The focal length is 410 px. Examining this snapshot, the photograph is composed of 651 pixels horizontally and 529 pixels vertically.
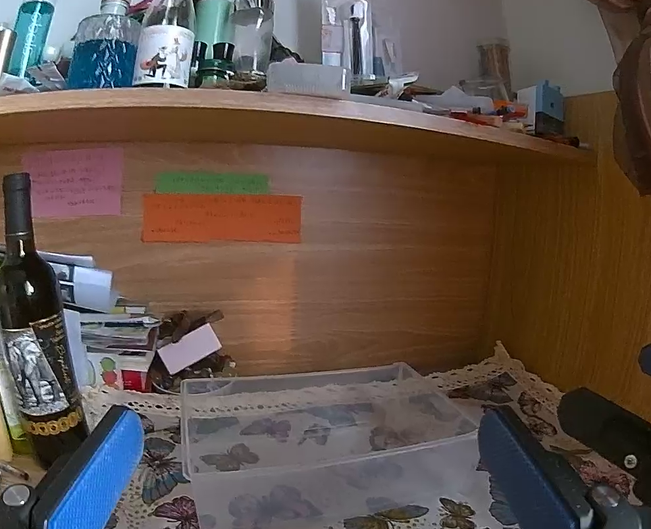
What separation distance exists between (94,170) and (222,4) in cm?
25.3

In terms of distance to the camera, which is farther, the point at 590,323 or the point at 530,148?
the point at 590,323

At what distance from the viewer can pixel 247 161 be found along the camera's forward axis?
49.7cm

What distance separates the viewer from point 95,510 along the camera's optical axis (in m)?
0.070

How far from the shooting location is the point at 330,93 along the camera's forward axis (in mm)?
289

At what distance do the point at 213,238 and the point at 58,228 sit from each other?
20.9cm

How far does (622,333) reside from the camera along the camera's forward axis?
372 millimetres

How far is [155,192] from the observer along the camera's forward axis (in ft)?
1.535

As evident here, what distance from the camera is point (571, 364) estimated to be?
446mm

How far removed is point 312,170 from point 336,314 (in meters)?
0.203

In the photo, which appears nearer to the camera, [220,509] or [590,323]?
[220,509]

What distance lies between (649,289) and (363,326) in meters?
0.398

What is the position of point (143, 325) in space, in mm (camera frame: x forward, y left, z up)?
(394, 192, -62)

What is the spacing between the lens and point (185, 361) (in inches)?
17.24

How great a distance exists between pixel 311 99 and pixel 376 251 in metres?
0.312

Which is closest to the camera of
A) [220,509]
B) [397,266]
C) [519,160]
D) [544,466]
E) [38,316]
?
[544,466]

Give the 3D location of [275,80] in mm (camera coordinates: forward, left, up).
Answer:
(276, 36, 137)

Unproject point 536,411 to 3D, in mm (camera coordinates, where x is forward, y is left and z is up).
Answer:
(472, -291, -195)

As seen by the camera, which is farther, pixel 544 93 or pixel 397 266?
pixel 397 266

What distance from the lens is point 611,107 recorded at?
0.373m

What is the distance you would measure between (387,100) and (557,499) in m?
0.324

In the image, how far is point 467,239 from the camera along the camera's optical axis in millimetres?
618

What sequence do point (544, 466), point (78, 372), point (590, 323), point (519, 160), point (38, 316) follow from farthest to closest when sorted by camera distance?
point (519, 160) > point (590, 323) > point (78, 372) > point (38, 316) > point (544, 466)
